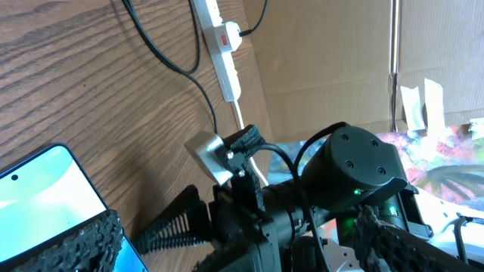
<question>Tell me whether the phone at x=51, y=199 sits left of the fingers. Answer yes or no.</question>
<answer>yes</answer>
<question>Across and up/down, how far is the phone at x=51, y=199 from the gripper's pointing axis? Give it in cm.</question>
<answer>left 12.9 and down 3.9</answer>
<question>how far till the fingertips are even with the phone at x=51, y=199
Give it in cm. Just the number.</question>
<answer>5.8</answer>
